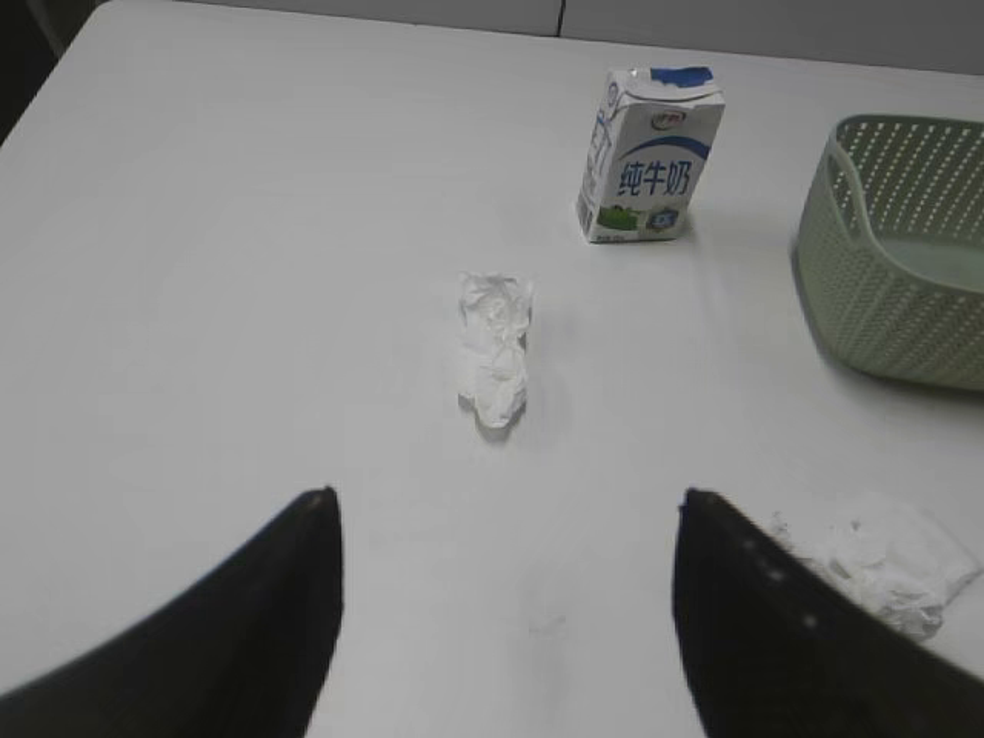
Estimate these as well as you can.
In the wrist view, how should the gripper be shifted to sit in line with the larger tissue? 177 millimetres right and 150 millimetres down.
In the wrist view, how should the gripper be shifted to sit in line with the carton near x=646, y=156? 88 millimetres right and 15 millimetres up.
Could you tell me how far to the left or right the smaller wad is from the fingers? Close to 2 millimetres left.
